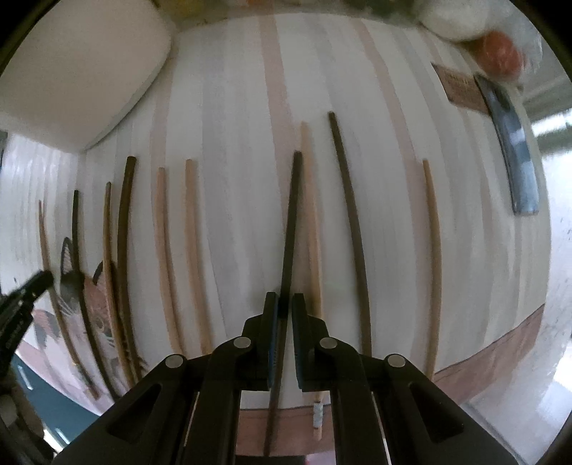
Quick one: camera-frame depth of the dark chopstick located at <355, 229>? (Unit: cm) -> 11.8
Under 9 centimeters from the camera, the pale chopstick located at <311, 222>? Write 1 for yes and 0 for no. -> 0
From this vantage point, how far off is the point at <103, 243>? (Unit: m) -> 0.115
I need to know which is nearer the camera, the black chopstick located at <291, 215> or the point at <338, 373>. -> point at <338, 373>
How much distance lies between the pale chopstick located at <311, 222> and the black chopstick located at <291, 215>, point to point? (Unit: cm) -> 1.1
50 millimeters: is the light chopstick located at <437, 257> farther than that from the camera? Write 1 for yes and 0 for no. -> 1
